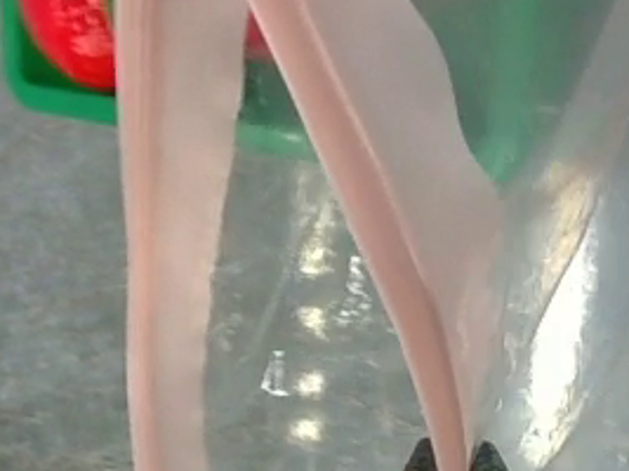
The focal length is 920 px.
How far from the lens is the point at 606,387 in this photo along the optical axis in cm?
33.4

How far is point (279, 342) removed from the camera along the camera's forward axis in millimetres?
416

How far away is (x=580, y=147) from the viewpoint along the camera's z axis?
317mm

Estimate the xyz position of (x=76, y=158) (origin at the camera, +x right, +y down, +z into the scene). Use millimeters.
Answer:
(-119, -38, 504)

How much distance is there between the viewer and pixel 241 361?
42.7 cm

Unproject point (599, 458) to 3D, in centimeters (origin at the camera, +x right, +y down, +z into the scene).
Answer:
(11.0, 8.6, 34.0)

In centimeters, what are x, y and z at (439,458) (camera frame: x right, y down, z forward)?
(1.7, 3.1, 12.4)

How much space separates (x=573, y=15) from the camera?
0.306m

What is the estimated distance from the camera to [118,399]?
1.680 feet

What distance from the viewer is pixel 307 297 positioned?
15.98 inches

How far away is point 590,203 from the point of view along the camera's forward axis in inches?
12.88

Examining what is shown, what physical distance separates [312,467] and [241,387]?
0.049 metres

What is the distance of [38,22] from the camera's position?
391 mm
